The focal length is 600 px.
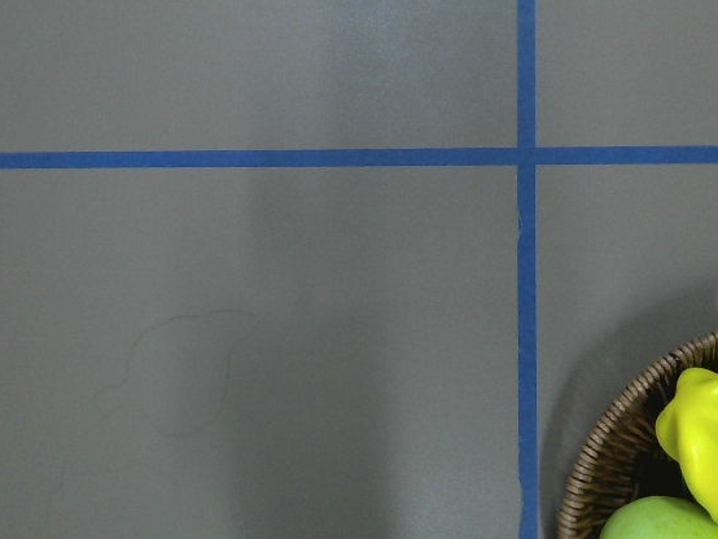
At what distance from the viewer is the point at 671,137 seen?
33.4 cm

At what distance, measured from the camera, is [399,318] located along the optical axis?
1.124 feet

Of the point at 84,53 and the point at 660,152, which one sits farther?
the point at 84,53

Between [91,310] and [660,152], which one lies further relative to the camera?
[91,310]

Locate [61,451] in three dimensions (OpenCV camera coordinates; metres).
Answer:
(-0.178, 0.109, 0.354)

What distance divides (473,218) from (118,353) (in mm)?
223

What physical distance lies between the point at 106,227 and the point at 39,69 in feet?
0.36

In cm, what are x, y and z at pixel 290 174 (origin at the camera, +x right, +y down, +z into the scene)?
(-4.0, -5.6, 35.0)

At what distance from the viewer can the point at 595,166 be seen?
337 millimetres

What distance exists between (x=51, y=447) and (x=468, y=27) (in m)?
0.35

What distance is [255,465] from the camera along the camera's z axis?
1.134ft

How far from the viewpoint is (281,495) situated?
344 mm

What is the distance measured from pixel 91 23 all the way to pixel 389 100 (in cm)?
19.0

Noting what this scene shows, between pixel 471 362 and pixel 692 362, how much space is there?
0.11 meters

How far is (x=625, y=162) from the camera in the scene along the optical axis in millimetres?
336

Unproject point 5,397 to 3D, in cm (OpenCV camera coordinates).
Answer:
(-21.4, 7.7, 35.8)

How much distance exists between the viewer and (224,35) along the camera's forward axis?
0.36 meters

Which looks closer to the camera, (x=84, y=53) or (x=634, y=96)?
(x=634, y=96)

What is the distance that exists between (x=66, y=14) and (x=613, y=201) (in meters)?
0.34

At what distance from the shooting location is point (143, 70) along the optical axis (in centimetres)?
35.9

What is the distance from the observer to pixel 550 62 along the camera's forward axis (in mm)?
340
